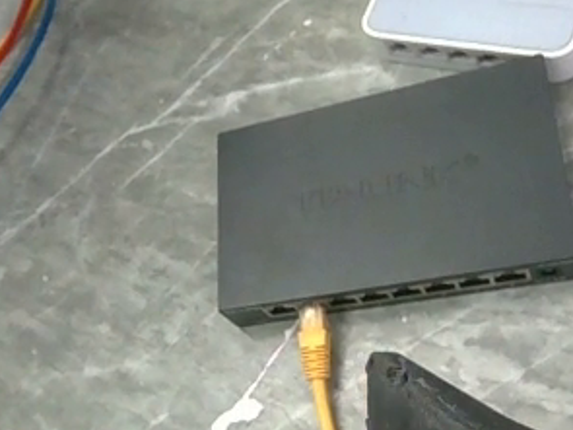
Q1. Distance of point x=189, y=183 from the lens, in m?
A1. roughly 0.471 m

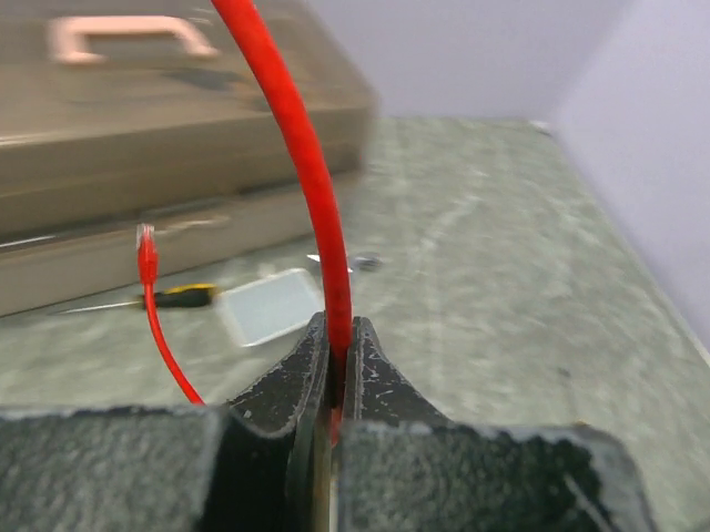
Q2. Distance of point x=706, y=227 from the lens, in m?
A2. roughly 0.715 m

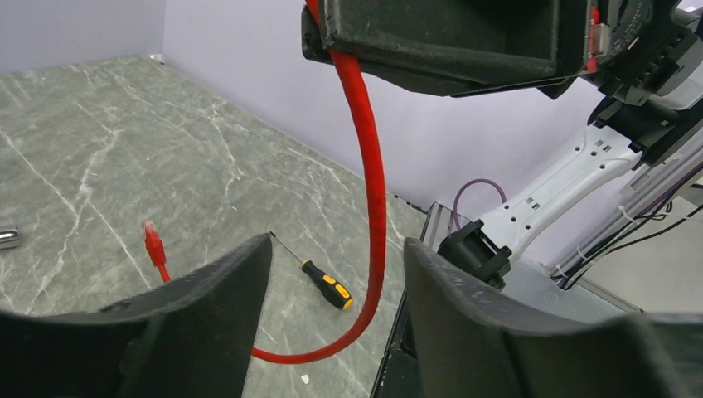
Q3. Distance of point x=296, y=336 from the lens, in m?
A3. roughly 0.414 m

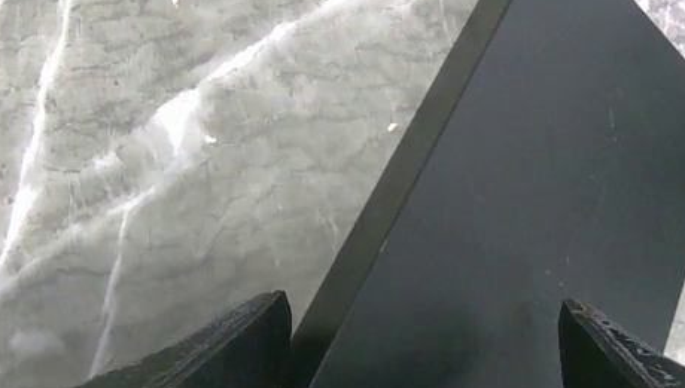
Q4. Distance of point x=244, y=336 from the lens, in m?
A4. roughly 0.124 m

